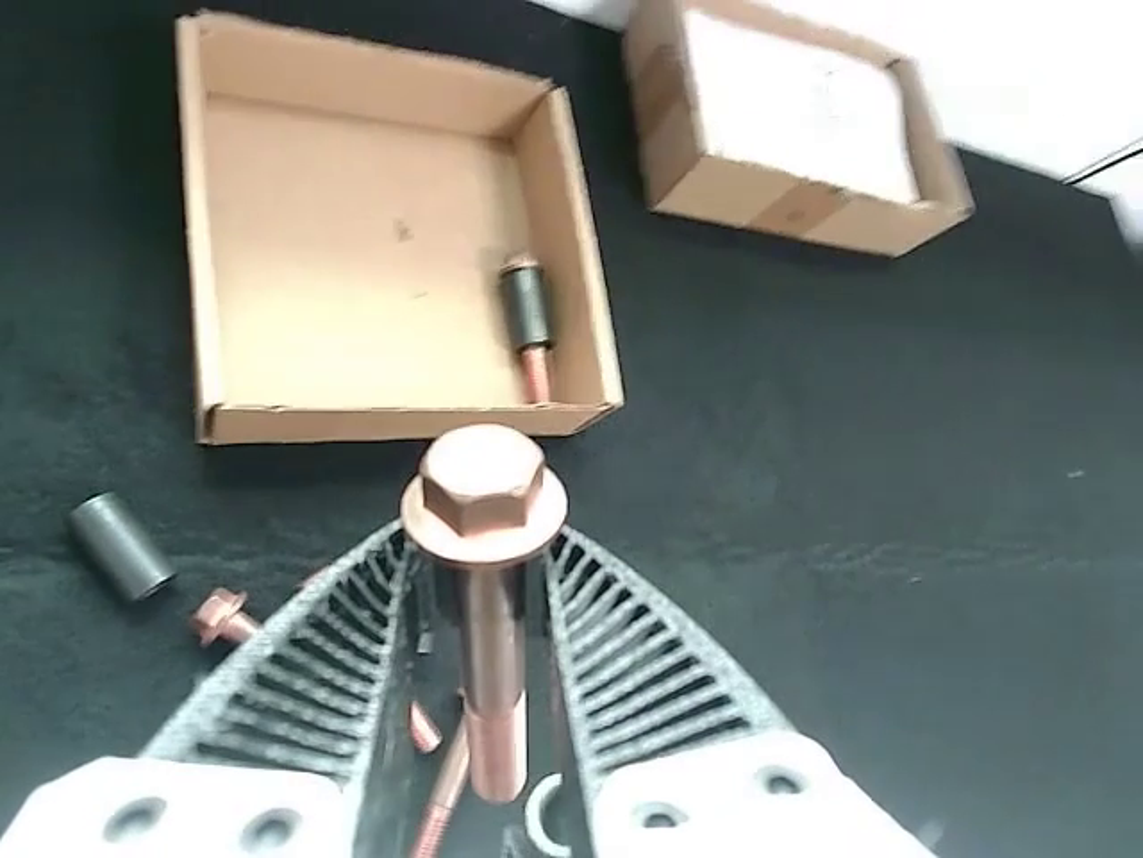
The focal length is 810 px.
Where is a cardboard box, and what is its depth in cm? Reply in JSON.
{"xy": [384, 424], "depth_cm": 28.5}
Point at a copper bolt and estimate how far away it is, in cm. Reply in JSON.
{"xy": [484, 626], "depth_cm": 12.0}
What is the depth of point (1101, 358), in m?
0.574
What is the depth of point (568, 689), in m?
0.093
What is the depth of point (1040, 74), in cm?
50.7
